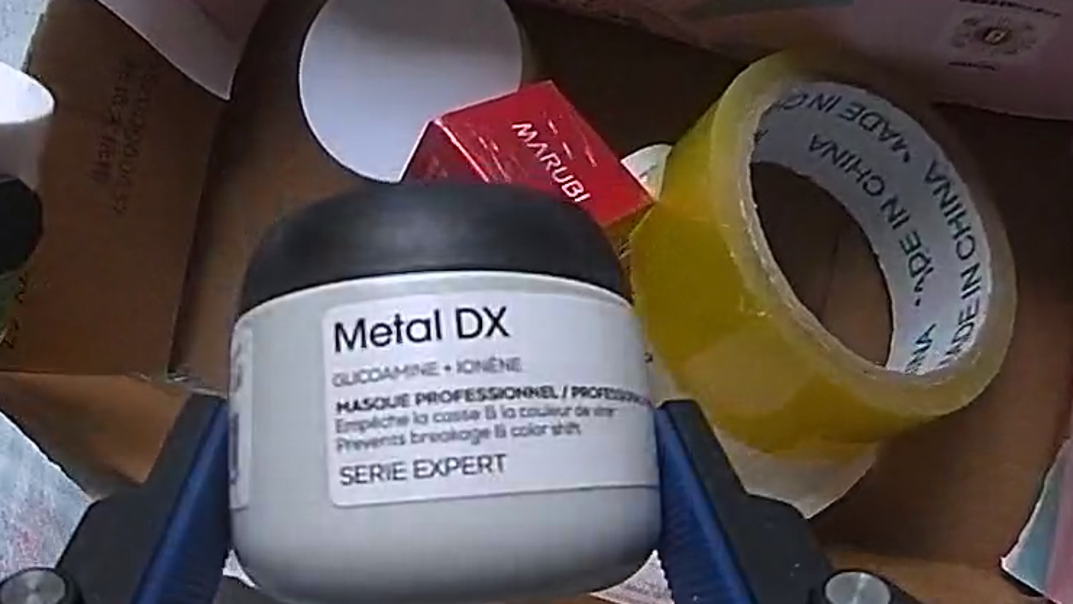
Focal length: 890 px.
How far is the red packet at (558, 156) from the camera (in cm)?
20.2
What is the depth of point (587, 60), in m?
0.27
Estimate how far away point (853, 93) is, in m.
0.20
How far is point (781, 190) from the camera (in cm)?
24.6
